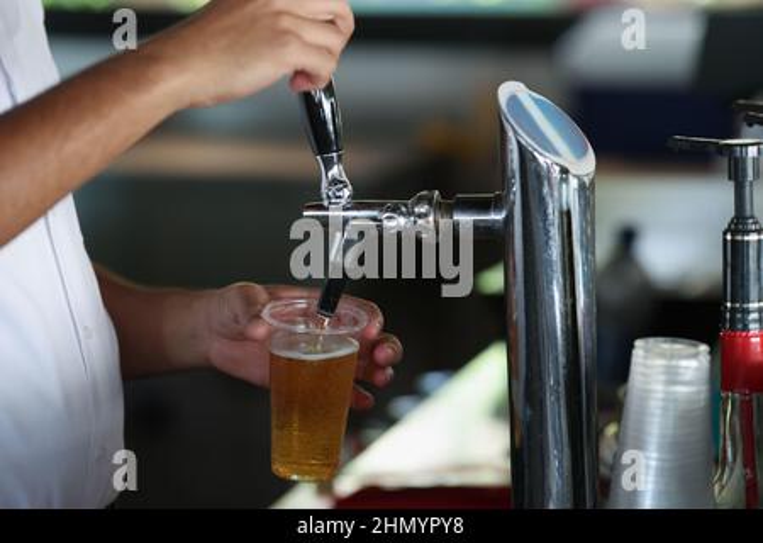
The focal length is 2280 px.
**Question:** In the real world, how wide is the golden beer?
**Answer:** Approx. 0.07 meters

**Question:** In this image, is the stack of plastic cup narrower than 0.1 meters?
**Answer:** Yes

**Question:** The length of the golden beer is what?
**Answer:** Approx. 0.13 meters

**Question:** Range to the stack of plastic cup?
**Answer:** Approx. 2.02 meters

